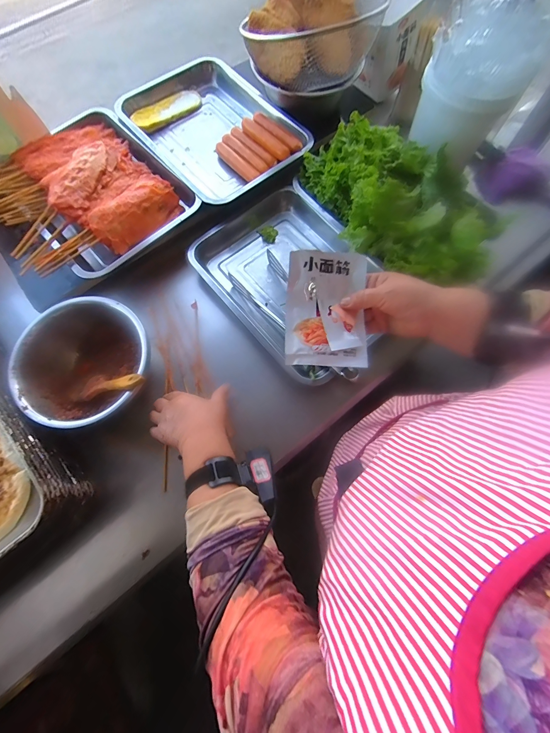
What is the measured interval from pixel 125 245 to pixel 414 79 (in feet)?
2.12

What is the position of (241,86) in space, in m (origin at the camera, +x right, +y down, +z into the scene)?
(-0.072, -0.599, 0.678)

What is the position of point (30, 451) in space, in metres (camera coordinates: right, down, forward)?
(-0.311, 0.108, 0.404)

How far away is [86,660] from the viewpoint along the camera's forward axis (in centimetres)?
95.2

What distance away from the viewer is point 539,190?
0.67 m

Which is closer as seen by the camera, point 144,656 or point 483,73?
point 483,73

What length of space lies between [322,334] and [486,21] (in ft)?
1.82

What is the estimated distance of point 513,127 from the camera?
1.86 meters

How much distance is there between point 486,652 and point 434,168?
67.1cm

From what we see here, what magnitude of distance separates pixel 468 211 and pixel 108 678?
1.58 meters

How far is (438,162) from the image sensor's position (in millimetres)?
562

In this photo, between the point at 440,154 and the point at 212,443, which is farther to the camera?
the point at 440,154

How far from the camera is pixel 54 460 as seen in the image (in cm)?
43.3

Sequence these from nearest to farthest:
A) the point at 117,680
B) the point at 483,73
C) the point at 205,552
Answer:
the point at 205,552
the point at 483,73
the point at 117,680

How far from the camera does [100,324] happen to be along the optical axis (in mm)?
518

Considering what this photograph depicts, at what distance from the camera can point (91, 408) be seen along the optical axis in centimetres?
49.2

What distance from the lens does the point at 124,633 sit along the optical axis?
1.08 meters

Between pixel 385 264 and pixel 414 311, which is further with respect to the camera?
pixel 385 264

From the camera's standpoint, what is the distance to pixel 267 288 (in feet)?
1.94

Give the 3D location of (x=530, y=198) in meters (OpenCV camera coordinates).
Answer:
(0.549, -0.361, 0.681)

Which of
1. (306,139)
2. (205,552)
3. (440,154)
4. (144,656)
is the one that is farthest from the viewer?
(144,656)

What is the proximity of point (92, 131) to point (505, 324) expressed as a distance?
30.54 inches

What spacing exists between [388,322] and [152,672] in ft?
4.76
